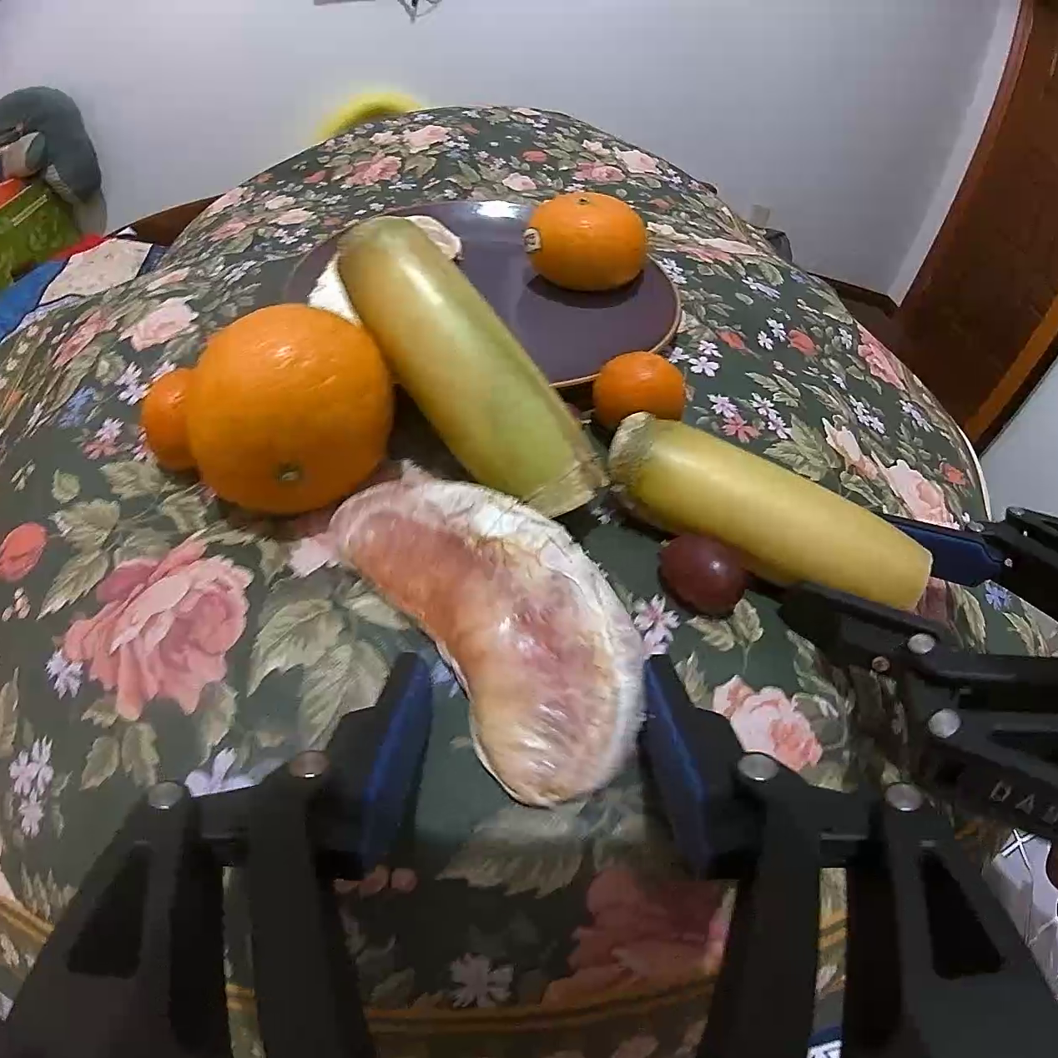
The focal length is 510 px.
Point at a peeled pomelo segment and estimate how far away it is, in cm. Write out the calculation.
Location: (542, 646)
Edge pixels: (449, 660), (591, 561)
Size in the image = sqrt((591 - 449)^2 + (660 - 561)^2) = 173 px
Real size: about 4.1 cm
Distance from the camera = focal length * real size / size in the image = 510 * 4.1 / 173 = 12.1 cm
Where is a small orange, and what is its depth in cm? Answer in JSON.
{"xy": [584, 239], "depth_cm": 21.6}
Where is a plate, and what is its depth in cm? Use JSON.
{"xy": [570, 333], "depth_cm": 22.3}
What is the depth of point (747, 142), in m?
1.175
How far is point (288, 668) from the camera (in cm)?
11.5
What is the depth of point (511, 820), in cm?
10.0
